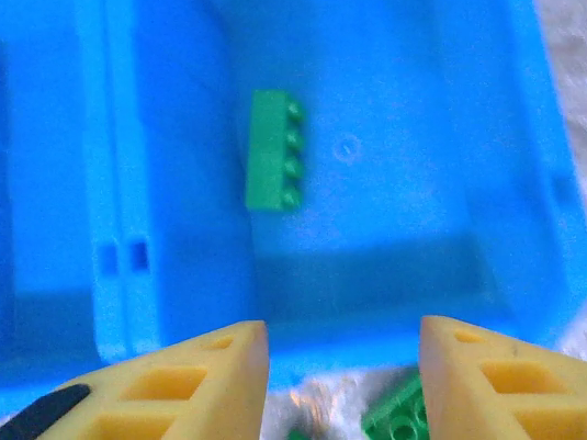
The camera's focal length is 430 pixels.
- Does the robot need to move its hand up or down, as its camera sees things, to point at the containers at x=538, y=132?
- Up
